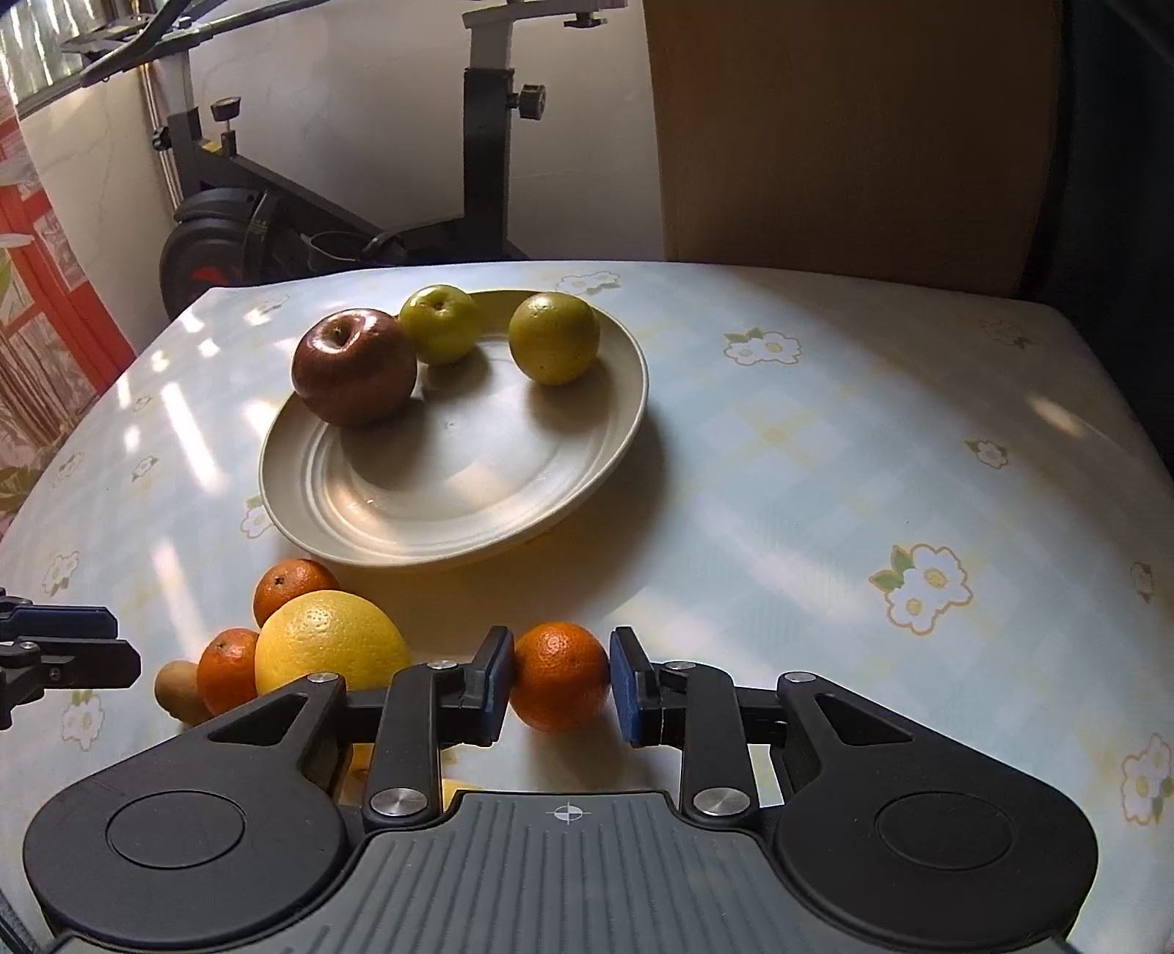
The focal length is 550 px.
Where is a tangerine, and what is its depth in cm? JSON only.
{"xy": [562, 676], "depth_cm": 13.3}
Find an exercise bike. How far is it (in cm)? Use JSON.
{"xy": [294, 221], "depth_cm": 76.3}
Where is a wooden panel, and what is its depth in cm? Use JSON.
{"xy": [844, 133], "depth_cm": 27.9}
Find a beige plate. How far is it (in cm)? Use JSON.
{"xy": [412, 507], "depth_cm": 24.7}
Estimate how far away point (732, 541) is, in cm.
21.3
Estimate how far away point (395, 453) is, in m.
0.27
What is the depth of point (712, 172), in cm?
33.7
